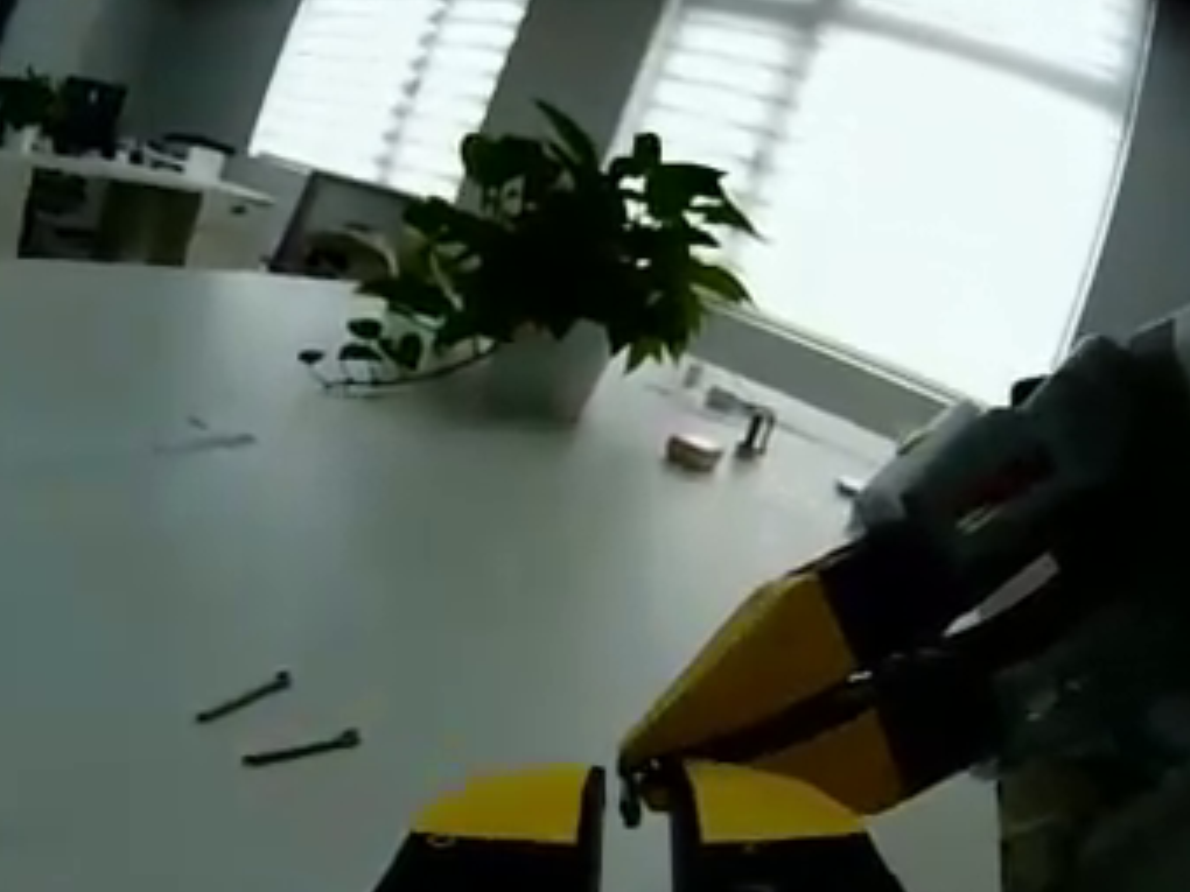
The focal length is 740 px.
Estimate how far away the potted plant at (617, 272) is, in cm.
86.2
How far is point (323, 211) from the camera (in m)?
1.95
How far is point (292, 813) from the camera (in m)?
0.22
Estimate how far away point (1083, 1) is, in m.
1.92
